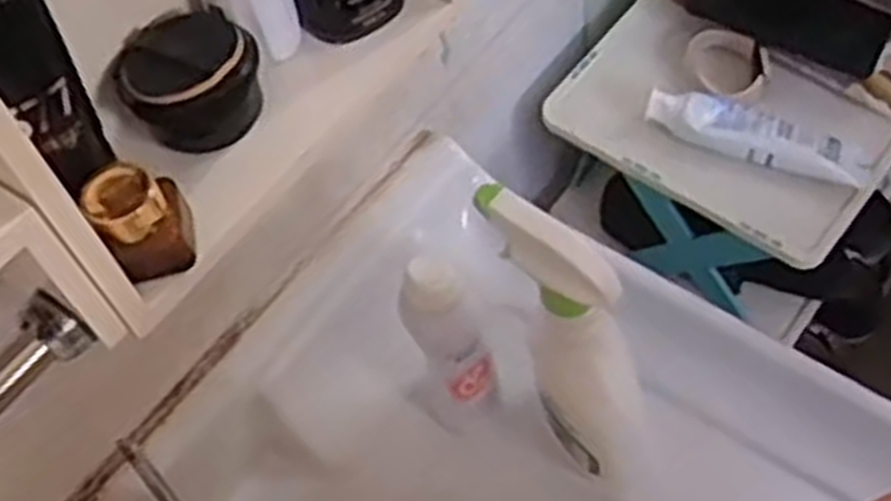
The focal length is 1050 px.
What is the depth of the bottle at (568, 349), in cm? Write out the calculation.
Opposite edges: (504, 187), (604, 480)
Real span ≈ 18.3 cm
Apparent span = √((604 − 504)² + (480 − 187)²) = 310 px
Distance = focal length × real span / apparent span = 1050 × 18.3 / 310 = 62.0 cm
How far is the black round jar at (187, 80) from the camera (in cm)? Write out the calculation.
Opposite edges: (113, 79), (259, 79)
Real span ≈ 6.8 cm
Apparent span = 259 − 113 = 146 px
Distance = focal length × real span / apparent span = 1050 × 6.8 / 146 = 48.9 cm
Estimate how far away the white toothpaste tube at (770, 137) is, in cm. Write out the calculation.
Opposite edges: (648, 99), (870, 177)
Real span ≈ 18.6 cm
Apparent span = √((870 − 648)² + (177 − 99)²) = 235 px
Distance = focal length × real span / apparent span = 1050 × 18.6 / 235 = 83.1 cm
